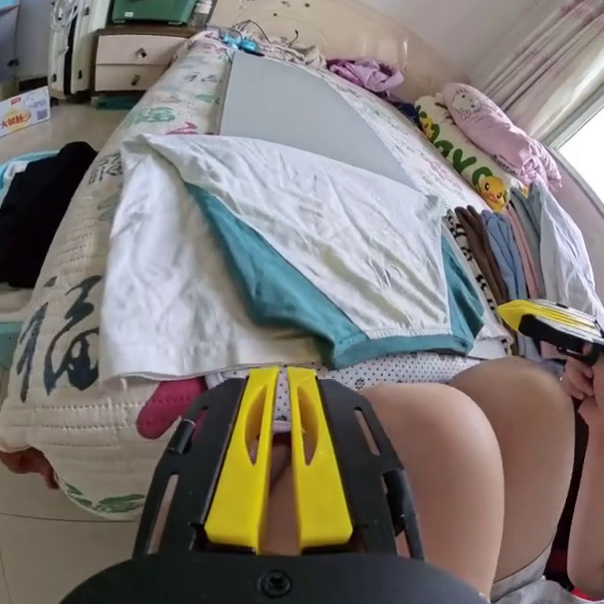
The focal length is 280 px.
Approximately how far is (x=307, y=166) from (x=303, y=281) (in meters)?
0.229

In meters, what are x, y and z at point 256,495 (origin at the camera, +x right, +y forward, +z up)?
(-0.012, 0.060, -0.049)

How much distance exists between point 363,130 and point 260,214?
694 millimetres

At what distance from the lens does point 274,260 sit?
0.912ft

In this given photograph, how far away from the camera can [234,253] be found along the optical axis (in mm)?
261

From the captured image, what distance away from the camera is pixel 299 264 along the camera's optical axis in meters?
0.288

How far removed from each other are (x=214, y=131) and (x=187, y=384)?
0.445 metres

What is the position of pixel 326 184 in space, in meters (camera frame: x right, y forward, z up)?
(0.037, 0.402, 0.174)

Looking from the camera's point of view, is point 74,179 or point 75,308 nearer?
point 75,308

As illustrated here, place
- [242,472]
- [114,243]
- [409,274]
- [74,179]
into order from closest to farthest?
[242,472]
[114,243]
[409,274]
[74,179]

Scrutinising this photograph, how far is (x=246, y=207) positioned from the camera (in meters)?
0.309

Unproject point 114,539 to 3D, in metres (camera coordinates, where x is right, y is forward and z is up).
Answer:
(-0.443, 0.395, -0.532)

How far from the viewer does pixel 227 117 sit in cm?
47.3

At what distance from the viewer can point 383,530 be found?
5.0 cm

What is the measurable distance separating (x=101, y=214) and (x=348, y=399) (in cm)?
31.4

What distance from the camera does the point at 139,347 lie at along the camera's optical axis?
18.3cm

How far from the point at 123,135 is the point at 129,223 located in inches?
9.51

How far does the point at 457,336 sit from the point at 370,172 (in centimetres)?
33.5

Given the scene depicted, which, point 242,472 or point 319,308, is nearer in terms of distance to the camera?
point 242,472

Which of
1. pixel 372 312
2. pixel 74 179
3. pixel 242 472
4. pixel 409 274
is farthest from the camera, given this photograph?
pixel 74 179

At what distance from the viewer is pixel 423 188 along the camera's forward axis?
2.397 feet

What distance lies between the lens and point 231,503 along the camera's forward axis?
0.185ft

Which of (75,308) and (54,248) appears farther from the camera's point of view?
(54,248)
